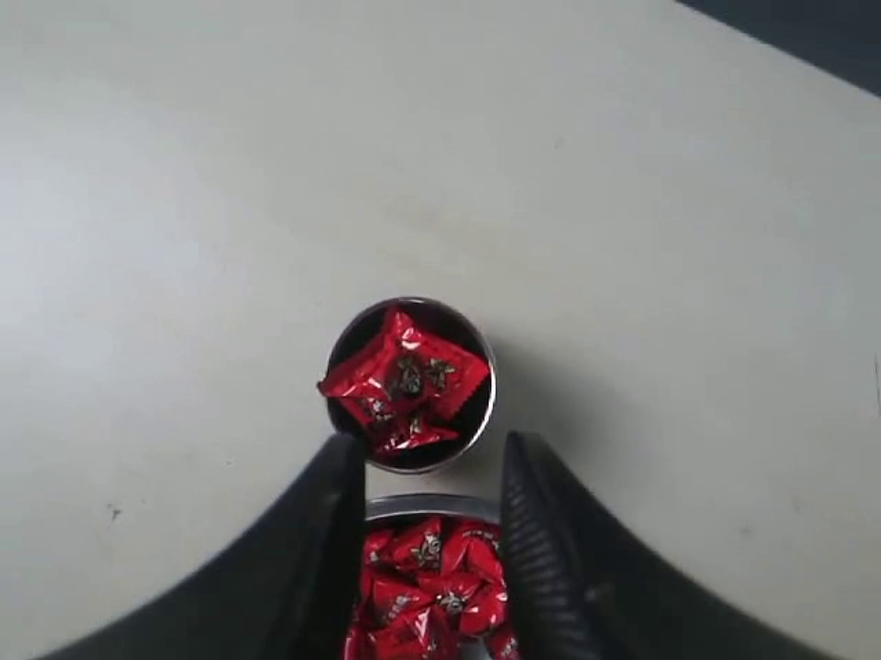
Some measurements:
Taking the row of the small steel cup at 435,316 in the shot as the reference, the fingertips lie below it.
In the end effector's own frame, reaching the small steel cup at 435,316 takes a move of 0.1 centimetres right, 2.4 centimetres down and 13.8 centimetres forward.
